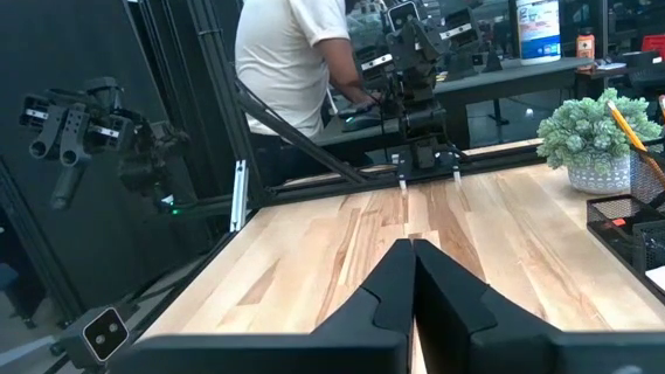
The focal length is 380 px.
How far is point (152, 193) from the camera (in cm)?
79.8
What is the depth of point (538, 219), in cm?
51.6
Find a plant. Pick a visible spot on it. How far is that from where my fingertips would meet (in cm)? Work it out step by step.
Where the fingertips would meet: at (417, 253), depth ≈ 10.9 cm
Plant: at (586, 142), depth ≈ 50.2 cm
Ahead = object depth - fingertip depth = 50.2 - 10.9 = 39.3 cm
Right of the fingertips ≈ 26.2 cm
Down from the fingertips ≈ -8.1 cm
Straight-line distance = √(ahead² + right² + down²) = √(39.3² + 26.2² + (-8.1)²) = 47.9 cm
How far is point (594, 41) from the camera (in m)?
2.462
